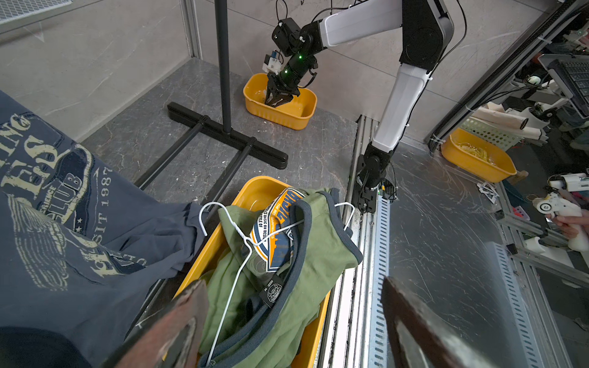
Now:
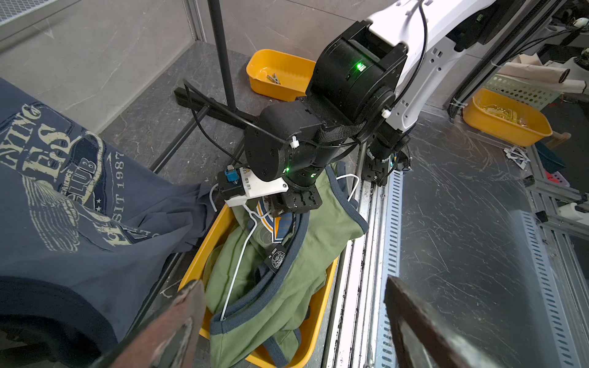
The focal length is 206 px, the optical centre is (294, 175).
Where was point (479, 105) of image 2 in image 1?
[455, 142]
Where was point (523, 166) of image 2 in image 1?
[494, 201]
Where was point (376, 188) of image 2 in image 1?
[366, 215]
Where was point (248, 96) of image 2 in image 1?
[243, 117]
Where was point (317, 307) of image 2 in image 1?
[309, 342]
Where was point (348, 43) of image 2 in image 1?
moved
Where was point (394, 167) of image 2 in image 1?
[381, 196]
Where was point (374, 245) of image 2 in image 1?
[364, 274]
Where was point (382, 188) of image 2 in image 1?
[371, 215]
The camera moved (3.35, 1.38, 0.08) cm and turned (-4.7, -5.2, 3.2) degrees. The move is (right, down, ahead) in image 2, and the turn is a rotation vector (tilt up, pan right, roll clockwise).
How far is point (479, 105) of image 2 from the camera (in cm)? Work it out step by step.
Same point in image 1: (455, 142)
Lens distortion: small
Corrected for the turn = (455, 142) rotated by (4.7, 5.2, -3.2) degrees = (488, 110)
Shift in x = 488 - 479 = 9 px, too small to triangulate
Depth ≈ 77.1 cm
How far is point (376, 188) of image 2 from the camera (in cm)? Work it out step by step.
Same point in image 1: (366, 215)
Lens distortion: small
Corrected for the turn = (366, 215) rotated by (4.7, 5.2, -3.2) degrees = (388, 194)
Shift in x = 388 - 376 = 12 px
Pixels from centre = 388 - 294 = 94 px
Depth = (focal length · move right - pixels from centre · move ahead) / shift = (206 · 3.35 - 94 · 0.08) / 12 = (690.1 - 7.52) / 12 = 682.58 / 12 = 56.9 cm
